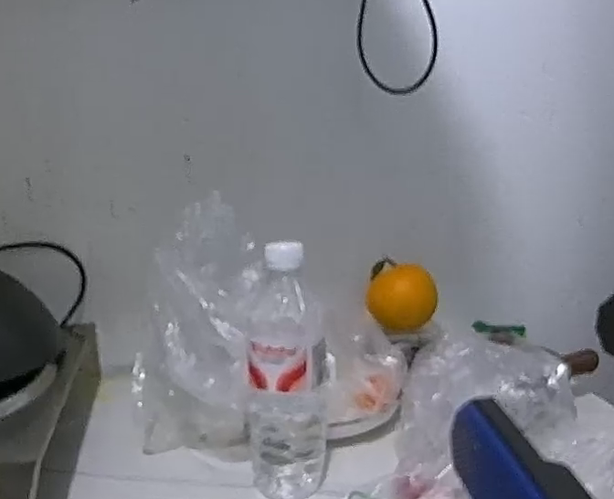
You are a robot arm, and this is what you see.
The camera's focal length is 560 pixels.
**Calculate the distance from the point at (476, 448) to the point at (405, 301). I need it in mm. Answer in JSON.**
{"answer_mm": 609}

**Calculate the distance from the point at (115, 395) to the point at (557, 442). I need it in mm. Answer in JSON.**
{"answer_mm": 536}

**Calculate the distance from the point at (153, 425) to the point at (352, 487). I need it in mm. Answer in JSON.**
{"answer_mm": 214}

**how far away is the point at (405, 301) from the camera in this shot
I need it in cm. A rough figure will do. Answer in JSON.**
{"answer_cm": 71}

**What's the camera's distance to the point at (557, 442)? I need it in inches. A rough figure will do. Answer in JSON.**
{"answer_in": 16}

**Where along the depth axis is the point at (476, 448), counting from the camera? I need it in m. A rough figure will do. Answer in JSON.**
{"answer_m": 0.11}

